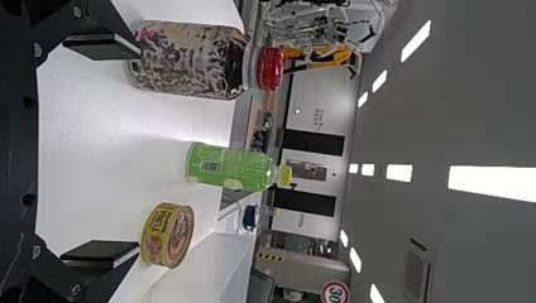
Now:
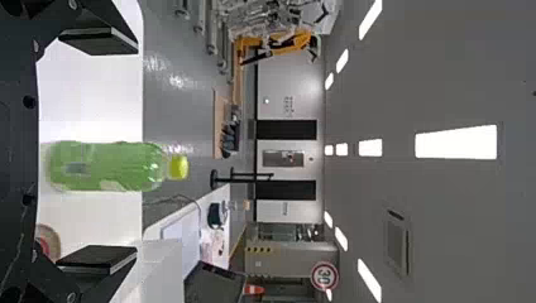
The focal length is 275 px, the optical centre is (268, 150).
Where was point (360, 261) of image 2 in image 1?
[374, 287]
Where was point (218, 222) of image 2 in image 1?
[252, 224]
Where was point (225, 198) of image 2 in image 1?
[258, 202]
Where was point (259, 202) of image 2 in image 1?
[277, 210]
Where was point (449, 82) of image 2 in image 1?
[494, 117]
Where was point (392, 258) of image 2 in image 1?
[409, 288]
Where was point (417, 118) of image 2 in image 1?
[454, 149]
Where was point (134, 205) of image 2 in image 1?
[217, 199]
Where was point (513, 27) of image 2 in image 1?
out of view
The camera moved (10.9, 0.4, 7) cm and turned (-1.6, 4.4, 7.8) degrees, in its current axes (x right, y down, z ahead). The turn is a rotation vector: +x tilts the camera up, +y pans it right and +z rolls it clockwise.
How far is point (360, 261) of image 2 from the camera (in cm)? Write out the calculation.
Match in image 1: (374, 287)
Lens distortion: small
Without the rotation = (374, 287) rotated by (1.6, -4.4, -7.8) degrees = (366, 260)
Shift in x = 366 − 360 = 6 px, too small to triangulate
Depth ≈ 487.6 cm
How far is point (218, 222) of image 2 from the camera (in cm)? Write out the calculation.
Match in image 1: (252, 224)
Lens distortion: small
Without the rotation = (252, 224) rotated by (1.6, -4.4, -7.8) degrees = (241, 219)
Shift in x = 241 − 218 = 23 px
Pixels from centre = 241 − 268 = -27 px
Depth = (focal length × move right − pixels from centre × move ahead) / shift = (275 × 10.9 − (-27) × 7) / 23 = (2997.5 − (-189)) / 23 = 3186.5 / 23 = 138.5 cm
